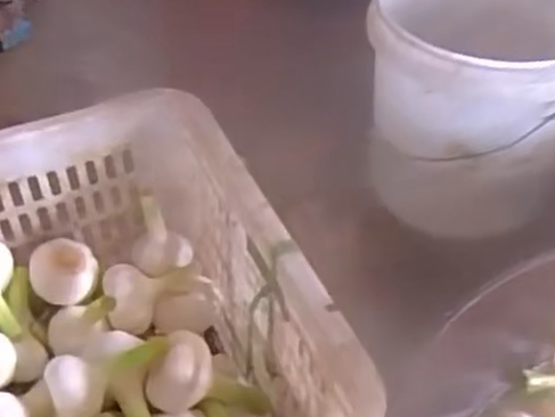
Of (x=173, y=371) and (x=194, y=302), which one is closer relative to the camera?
(x=173, y=371)

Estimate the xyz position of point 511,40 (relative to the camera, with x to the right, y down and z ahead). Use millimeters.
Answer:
(302, -218, 976)

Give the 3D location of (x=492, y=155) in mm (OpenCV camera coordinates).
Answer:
(224, -56, 794)

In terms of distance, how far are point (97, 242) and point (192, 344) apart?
162 millimetres

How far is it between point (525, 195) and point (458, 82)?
0.206 m

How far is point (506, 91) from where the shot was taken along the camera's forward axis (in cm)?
73.0

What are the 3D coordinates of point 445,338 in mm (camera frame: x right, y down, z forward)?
(143, 111, 663)

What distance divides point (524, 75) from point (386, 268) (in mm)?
272

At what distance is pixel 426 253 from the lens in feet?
2.810

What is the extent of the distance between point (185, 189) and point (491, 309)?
0.933 ft

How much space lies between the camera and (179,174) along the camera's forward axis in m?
0.667

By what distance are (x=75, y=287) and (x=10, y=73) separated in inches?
23.76

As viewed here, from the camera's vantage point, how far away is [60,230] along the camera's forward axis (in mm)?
670

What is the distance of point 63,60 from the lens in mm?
1187

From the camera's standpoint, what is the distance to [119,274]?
2.092 ft

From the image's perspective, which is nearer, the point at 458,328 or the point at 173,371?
the point at 173,371

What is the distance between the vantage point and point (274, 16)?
3.939ft

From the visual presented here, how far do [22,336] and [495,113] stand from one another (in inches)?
19.19

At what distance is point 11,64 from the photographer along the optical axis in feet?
3.718

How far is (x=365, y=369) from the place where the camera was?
453mm
